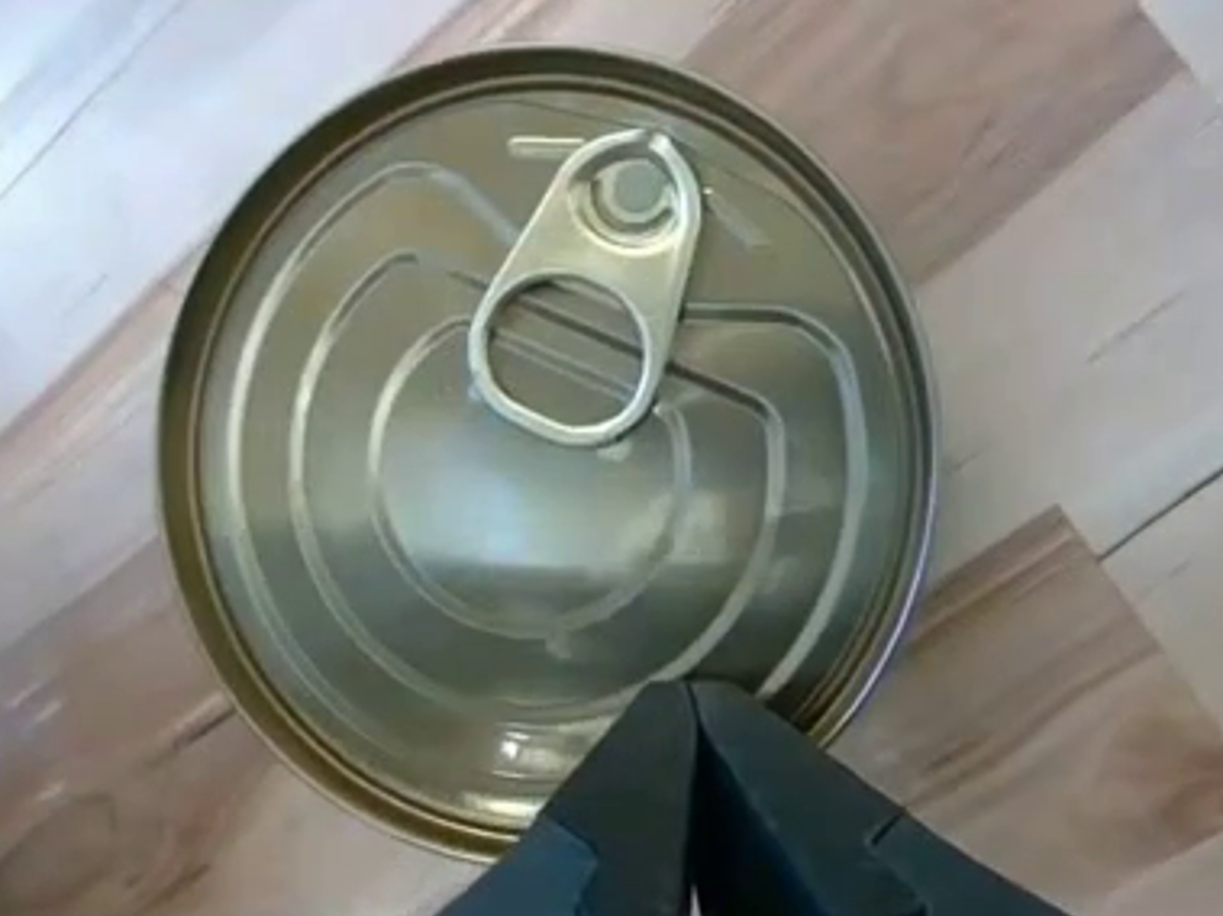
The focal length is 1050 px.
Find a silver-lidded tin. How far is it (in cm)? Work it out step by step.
Position in the image: (550, 408)
Edge pixels: (173, 556), (910, 306)
Size in the image = sqrt((910 - 173)**2 + (556 - 306)**2) = 778 px
Physical size ~ 9.3 cm
Distance from the camera = focal length * physical size / size in the image = 1050 * 9.3 / 778 = 12.6 cm
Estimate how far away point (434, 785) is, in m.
0.127
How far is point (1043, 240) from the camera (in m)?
0.123
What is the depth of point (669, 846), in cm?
6.9
